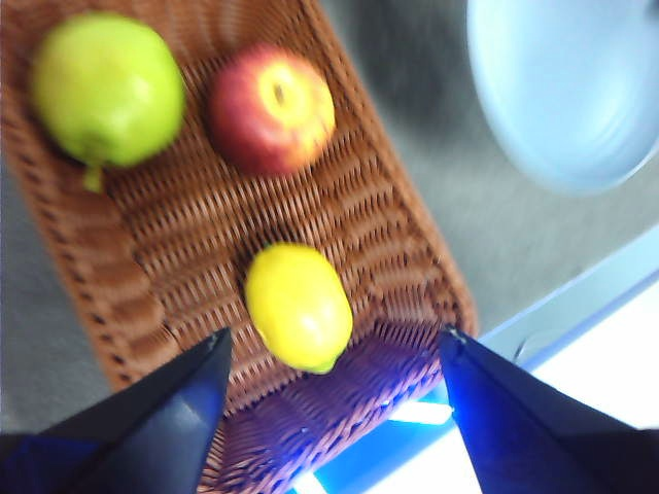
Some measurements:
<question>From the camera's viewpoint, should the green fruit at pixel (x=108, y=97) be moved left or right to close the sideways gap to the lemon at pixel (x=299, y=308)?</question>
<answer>right</answer>
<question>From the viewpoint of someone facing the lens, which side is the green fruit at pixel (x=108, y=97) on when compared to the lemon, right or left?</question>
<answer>right</answer>
